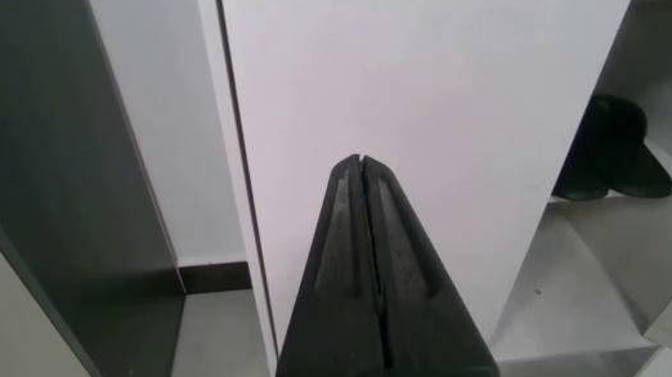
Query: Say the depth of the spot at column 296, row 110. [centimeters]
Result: 28.5cm
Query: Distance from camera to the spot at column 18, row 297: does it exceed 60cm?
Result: No
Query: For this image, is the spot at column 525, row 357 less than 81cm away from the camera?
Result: Yes
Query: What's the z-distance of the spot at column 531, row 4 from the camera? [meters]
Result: 0.260m
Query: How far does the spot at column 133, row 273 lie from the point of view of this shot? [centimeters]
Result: 55.2cm
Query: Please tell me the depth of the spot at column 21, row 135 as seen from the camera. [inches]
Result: 13.5in
